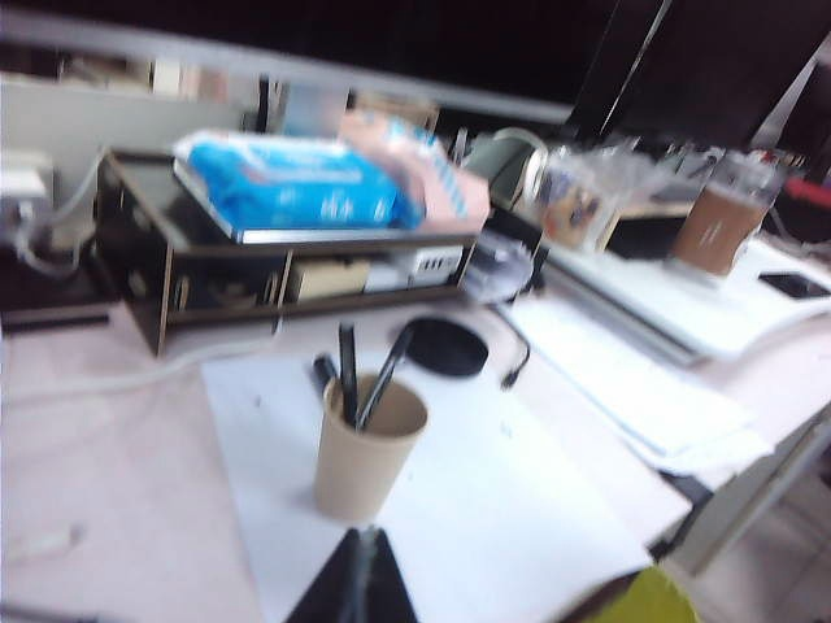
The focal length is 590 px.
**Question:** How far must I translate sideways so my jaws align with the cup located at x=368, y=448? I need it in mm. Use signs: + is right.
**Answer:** -30

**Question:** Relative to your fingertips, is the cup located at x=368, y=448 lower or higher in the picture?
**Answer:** higher

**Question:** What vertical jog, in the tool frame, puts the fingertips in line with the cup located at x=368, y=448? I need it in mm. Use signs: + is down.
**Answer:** 180

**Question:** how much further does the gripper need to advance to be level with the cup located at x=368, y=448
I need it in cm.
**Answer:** 22

